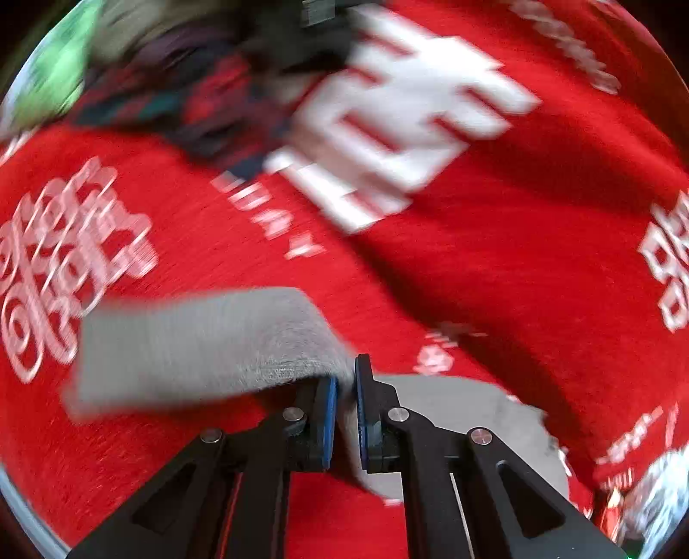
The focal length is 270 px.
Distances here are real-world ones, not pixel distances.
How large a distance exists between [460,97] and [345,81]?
132 mm

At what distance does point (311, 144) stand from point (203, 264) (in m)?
0.20

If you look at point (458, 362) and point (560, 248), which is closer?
point (560, 248)

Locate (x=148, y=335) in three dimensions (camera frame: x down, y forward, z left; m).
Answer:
(0.028, 0.130, 0.120)

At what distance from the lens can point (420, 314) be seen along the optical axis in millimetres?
337

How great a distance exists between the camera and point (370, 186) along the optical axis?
0.994 ft

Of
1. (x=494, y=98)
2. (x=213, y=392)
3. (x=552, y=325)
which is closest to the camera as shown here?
(x=213, y=392)

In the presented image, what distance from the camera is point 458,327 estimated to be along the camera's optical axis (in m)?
0.33

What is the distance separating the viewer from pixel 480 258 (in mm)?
282

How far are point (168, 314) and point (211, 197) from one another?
6.08 inches

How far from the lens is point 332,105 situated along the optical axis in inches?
10.35

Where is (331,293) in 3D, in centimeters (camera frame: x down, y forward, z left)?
(0.4, 27.4, 1.2)

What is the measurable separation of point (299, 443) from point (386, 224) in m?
0.28

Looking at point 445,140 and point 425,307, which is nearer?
point 445,140

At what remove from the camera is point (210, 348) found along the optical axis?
5.48 inches

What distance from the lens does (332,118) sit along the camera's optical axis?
0.28m

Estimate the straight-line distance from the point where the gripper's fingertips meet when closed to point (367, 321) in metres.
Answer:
0.16

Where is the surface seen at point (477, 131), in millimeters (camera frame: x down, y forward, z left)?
(-174, 225, -147)

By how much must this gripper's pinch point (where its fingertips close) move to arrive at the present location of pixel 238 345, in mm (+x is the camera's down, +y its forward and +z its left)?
(-3, 14, 61)

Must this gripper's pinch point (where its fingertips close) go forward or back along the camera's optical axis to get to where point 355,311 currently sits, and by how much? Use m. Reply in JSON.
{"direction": "forward", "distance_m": 0.155}

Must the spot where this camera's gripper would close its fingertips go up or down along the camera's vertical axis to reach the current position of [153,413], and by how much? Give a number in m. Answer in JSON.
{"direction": "down", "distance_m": 0.051}

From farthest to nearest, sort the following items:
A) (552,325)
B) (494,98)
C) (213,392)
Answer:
1. (552,325)
2. (494,98)
3. (213,392)

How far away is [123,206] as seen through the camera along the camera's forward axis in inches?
7.09

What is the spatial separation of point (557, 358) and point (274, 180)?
45.5 cm

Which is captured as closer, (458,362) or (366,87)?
(366,87)

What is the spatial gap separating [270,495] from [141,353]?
13.3cm

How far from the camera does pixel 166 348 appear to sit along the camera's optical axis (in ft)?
0.43
